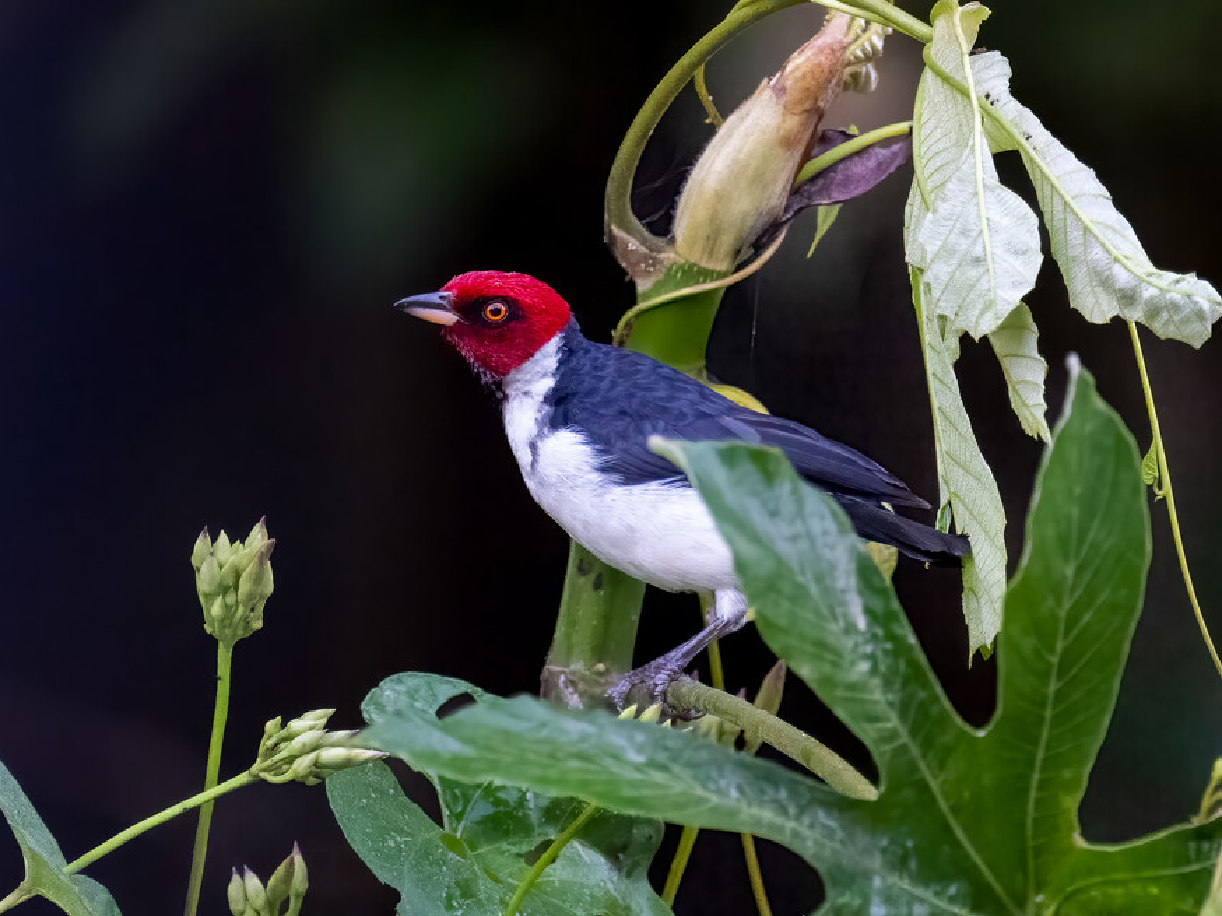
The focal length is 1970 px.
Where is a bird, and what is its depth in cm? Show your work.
Pixel: (618, 466)
Edge pixels: (399, 302), (958, 564)
Size in the image = sqrt((958 - 399)**2 + (564 - 302)**2) = 617 px
Real size ~ 16.9 cm
Depth = focal length * real size / size in the image = 1970 * 16.9 / 617 = 54.0 cm
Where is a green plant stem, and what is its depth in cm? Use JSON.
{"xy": [203, 831], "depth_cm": 45.8}
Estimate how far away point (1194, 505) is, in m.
0.634
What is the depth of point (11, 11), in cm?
53.4
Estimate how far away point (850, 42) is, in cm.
51.7
